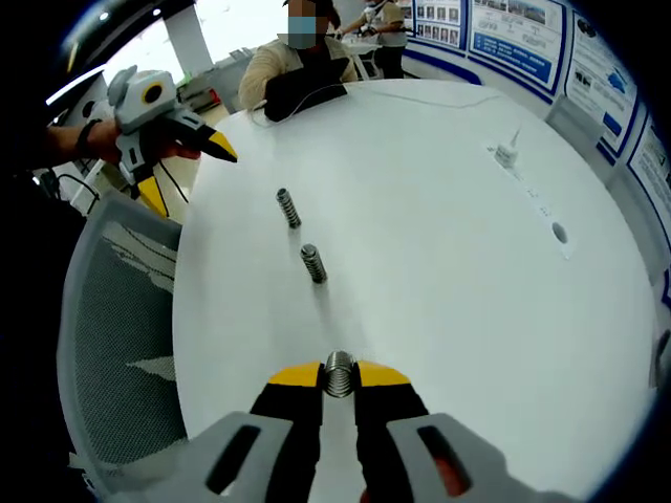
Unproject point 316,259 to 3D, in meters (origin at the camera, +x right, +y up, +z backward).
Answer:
(-0.020, 0.000, -0.191)

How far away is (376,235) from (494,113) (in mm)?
602

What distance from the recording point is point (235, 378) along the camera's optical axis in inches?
7.36

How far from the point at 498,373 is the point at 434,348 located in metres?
0.08

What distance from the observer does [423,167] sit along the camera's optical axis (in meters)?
0.31

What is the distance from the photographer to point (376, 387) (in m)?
0.08

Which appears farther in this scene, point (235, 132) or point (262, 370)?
point (235, 132)

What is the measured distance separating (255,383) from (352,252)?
175 millimetres

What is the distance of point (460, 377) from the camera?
6.58 inches

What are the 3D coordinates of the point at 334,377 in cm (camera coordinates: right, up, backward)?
(-0.2, -5.8, -9.8)

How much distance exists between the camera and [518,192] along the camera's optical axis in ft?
0.88

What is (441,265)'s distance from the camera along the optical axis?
0.740ft

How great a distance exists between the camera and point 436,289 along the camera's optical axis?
8.40 inches

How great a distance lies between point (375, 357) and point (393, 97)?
59.6 cm

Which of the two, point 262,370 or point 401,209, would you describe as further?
point 401,209

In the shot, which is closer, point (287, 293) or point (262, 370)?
point (262, 370)

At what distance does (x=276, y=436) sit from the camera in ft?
0.15
